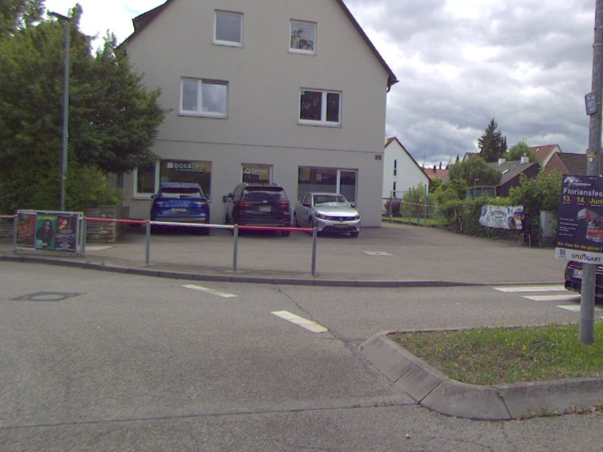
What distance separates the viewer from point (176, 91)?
23078 mm

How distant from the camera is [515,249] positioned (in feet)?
53.7

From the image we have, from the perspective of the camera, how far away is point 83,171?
16991 mm

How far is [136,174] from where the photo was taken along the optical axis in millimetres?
23363

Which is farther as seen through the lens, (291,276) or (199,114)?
(199,114)

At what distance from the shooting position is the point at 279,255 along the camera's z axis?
44.2ft

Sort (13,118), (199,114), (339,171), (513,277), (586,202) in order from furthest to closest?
(339,171), (199,114), (13,118), (513,277), (586,202)

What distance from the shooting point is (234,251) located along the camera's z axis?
1413 centimetres

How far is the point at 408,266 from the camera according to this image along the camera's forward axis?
12399 mm

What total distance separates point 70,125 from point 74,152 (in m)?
0.86

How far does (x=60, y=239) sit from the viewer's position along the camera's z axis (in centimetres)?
1391

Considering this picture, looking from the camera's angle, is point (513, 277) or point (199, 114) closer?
point (513, 277)

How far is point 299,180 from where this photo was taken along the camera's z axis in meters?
24.4

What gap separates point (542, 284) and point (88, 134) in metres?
13.5

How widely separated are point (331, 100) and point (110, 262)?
19210 millimetres

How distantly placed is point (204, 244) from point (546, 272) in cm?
844

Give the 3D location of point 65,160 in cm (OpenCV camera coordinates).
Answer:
(-682, -186, 1768)

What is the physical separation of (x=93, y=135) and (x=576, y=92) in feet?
50.5

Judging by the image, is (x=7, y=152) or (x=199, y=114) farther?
(x=199, y=114)

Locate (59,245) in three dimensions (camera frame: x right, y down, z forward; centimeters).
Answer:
(-547, 41, 1392)

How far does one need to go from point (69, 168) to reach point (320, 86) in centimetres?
1081

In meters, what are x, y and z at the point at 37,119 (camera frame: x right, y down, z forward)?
(-7.37, -2.88, 17.14)

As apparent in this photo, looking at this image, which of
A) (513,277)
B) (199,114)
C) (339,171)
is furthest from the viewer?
(339,171)
